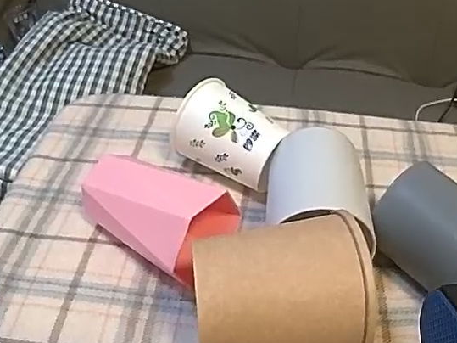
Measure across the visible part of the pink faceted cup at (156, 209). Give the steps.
True size ≈ 5.8 cm
Edges: (130, 249), (180, 173)
Apparent size = √((180 - 130)² + (249 - 173)²) = 91 px
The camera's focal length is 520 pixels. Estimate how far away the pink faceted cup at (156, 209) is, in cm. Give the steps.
Distance = focal length × true size / apparent size = 520 × 5.8 / 91 = 33.1 cm
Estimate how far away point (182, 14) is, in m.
1.064
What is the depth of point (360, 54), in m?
1.033
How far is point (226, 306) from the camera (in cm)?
24.2
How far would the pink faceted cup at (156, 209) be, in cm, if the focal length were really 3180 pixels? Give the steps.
Distance = focal length × true size / apparent size = 3180 × 5.8 / 91 = 202.7 cm
